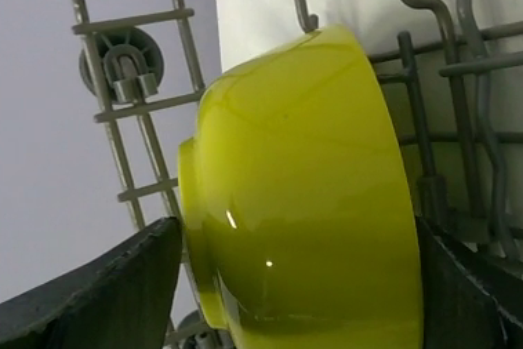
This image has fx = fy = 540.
### Direction to move the dish rack at column 124, row 87 so it's aligned with the gripper (right/left, image frame)?
right

### Answer right or left: where is the lime-yellow bowl at column 300, row 218 relative to the dish rack at column 124, row 87 in the photo?
right

### From the dish rack at column 124, row 87, which vertical direction in the image leads to the lime-yellow bowl at column 300, row 218? Say up or down.
down

### to bring the lime-yellow bowl at column 300, row 218 to the dish rack at column 124, row 87, closer to camera or farther from camera?
farther

